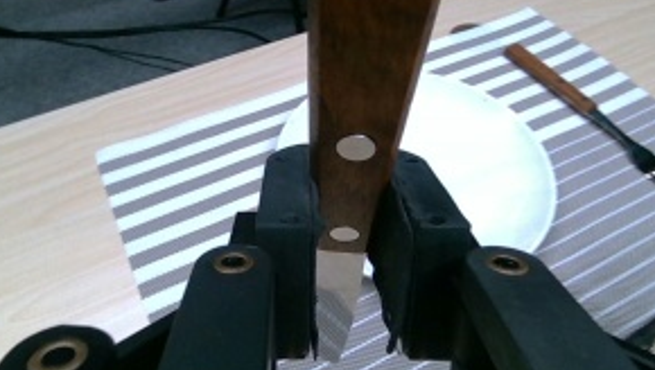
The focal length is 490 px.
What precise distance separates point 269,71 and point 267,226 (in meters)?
0.390

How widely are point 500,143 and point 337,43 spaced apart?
0.348m

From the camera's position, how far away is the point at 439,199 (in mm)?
86

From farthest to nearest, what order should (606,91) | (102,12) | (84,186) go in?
(102,12)
(606,91)
(84,186)

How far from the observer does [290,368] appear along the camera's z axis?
28.9 cm

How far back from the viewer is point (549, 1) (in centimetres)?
52.7

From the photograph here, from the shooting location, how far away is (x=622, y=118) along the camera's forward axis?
1.380 ft

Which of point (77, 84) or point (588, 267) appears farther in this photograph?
point (77, 84)

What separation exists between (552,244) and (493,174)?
0.208 ft

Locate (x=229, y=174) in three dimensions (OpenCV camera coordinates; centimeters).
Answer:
(-7.5, -0.8, 37.2)

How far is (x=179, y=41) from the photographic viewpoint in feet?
4.778

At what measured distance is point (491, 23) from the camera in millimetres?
498

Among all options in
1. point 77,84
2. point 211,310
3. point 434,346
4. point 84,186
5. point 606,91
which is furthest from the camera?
point 77,84

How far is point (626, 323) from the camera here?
1.027 feet

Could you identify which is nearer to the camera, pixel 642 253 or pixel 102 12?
pixel 642 253

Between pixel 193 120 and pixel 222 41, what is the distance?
1.136 meters

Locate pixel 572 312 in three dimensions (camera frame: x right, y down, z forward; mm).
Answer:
(31, 16, 63)

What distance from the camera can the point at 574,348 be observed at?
5.8 cm

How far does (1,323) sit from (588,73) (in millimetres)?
505

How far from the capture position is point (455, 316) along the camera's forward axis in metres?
0.083

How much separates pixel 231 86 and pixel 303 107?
8.2cm

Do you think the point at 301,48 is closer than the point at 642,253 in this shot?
No

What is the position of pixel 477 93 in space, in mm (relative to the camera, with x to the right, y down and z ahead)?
(123, -75, 407)
